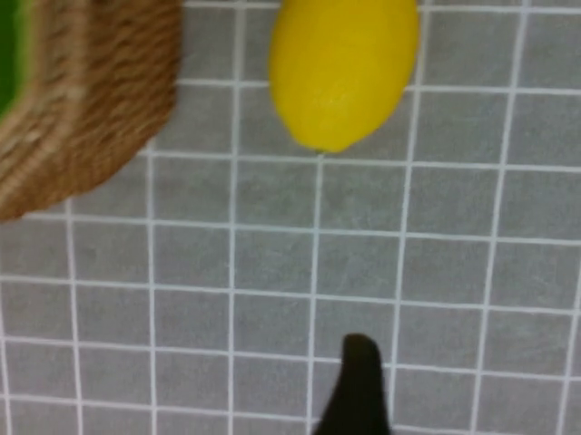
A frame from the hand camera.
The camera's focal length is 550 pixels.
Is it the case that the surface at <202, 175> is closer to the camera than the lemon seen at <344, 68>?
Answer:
No
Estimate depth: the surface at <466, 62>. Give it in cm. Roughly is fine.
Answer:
28 cm
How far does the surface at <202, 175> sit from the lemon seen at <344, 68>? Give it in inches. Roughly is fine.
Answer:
4 in
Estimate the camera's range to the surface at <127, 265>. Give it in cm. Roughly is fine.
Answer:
32 cm
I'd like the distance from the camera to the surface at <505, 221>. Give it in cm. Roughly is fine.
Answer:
29 cm
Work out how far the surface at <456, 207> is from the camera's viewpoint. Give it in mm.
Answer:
293 mm
